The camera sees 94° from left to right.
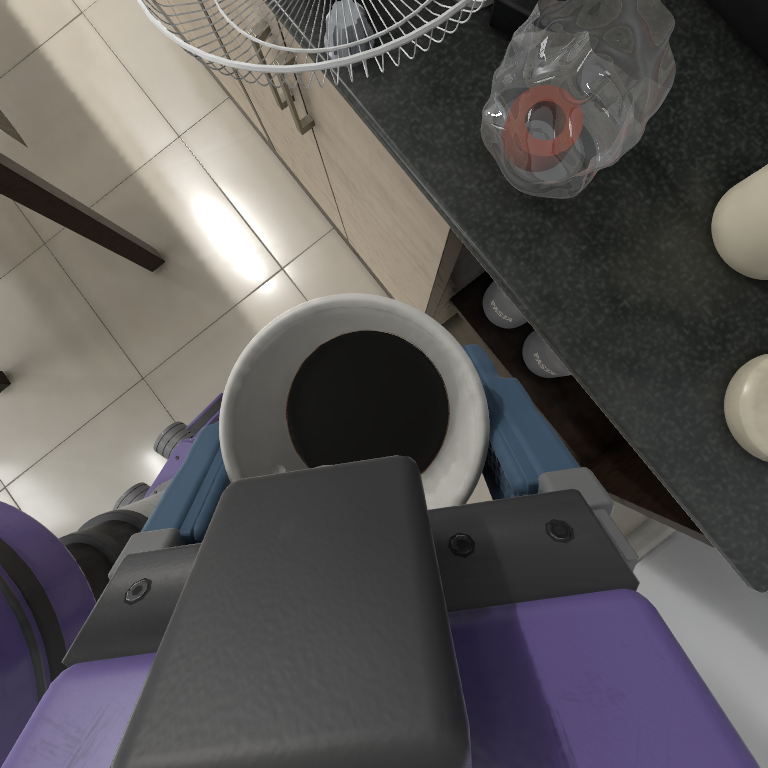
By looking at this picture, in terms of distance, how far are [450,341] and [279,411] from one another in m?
0.080

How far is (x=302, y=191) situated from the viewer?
1214 millimetres

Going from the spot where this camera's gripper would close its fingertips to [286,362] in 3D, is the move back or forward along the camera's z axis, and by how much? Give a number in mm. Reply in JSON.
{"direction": "back", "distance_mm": 24}

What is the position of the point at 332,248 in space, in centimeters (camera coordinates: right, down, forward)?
(-17.4, -45.8, 120.0)

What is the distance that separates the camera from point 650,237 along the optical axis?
1.189 ft

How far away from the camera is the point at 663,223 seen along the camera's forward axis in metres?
0.362

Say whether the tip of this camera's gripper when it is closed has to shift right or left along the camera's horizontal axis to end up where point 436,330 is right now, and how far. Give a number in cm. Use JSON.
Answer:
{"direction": "right", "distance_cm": 2.4}

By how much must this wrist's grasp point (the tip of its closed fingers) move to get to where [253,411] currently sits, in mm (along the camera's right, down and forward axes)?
(-35, 7, -37)

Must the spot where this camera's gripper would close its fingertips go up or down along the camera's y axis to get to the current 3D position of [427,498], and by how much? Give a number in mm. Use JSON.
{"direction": "down", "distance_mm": 37}

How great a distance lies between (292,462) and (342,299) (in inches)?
2.91

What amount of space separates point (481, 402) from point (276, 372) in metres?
0.074

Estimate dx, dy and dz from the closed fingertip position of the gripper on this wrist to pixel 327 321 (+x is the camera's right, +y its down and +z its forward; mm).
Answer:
(-10, -23, -38)

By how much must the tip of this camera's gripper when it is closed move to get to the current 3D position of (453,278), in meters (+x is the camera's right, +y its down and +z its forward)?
(0.123, -0.176, 0.425)

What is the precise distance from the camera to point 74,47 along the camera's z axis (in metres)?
1.275

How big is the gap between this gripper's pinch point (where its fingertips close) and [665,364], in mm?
353

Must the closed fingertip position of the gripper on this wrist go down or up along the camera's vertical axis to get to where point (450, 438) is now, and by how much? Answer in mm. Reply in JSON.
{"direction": "down", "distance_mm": 19}

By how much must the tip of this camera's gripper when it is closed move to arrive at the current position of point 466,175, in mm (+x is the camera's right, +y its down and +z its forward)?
(96, -222, 215)

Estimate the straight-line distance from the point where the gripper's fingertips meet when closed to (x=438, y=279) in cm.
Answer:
49.7

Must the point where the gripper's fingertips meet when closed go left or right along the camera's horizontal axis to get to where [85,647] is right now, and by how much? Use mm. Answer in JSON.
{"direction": "left", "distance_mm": 41}

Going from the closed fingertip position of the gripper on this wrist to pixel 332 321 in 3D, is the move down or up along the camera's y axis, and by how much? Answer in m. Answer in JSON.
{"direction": "up", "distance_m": 0.024}
